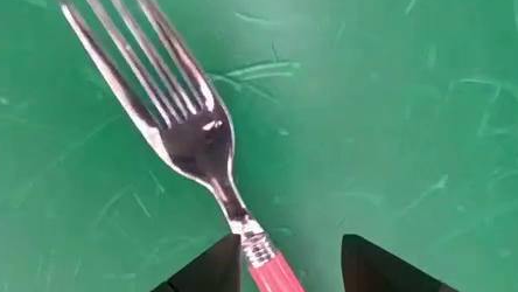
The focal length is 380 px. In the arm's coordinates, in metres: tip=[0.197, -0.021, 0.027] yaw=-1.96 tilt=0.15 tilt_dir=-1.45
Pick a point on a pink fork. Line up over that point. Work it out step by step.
Pink fork: at (211, 179)
Spot straight below the gripper: (273, 207)
Error right in the image ≈ -0.023 m
Error up in the image ≈ 0.016 m
Image right, in the arm's axes = (cos(yaw), sin(yaw)) = (cos(-1.96), sin(-1.96)) = (-0.379, -0.925)
Image up, in the arm's axes = (-sin(yaw), cos(yaw)) = (0.925, -0.379)
Move = error right × image right + error up × image up = -0.023 × (-0.379, -0.925) + 0.016 × (0.925, -0.379) = (0.024, 0.015) m
Goal = tip + move = (0.197, -0.021) + (0.024, 0.015) = (0.221, -0.006) m
Length of the move = √(0.024² + 0.015²) = 0.028 m
Already lined up (within 0.02 m)? 0.028 ≥ 0.02, so no
